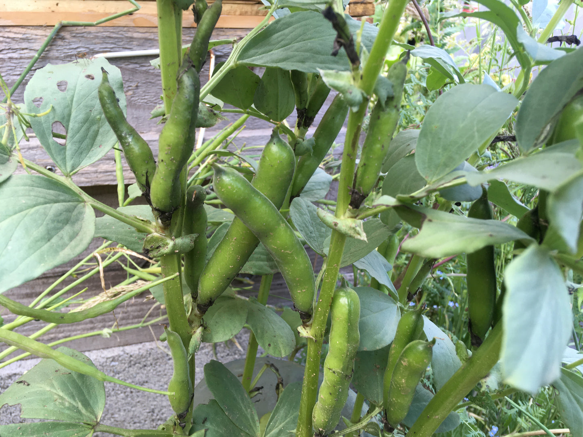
Seen from the camera, the leaf with holes located at x=72, y=112 lies at a depth of 0.314 m.
The range from the camera to the fuzzy green pod located at x=240, y=233 is 0.294 m.
Between point x=450, y=154 and point x=162, y=243, the greater distance from the camera belongs to point x=162, y=243.
The distance from the camera to point x=403, y=331 comes out to 0.299 m.
A string stretched from the fuzzy green pod located at x=240, y=233 to the leaf with holes located at x=72, y=112 would measure 0.140 m.
From the lens, point x=82, y=98 is about 0.314 m away.
The distance from point x=82, y=98 to point x=450, y=154 is 0.236 m.
The segment joining point x=403, y=331 and point x=162, y=243 has a length of 0.160 m.
